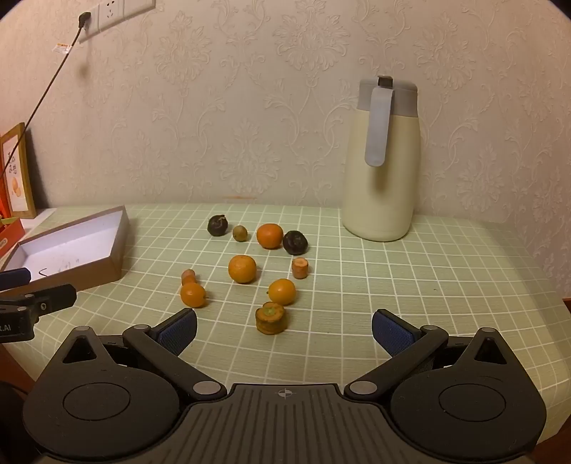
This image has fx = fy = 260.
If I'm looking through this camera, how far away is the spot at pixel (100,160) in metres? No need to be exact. Around 0.58 m
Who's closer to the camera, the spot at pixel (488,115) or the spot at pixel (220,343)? The spot at pixel (220,343)
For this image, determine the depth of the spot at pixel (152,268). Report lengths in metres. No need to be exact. Around 0.40 m
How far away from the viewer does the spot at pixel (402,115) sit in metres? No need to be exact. Around 0.32 m
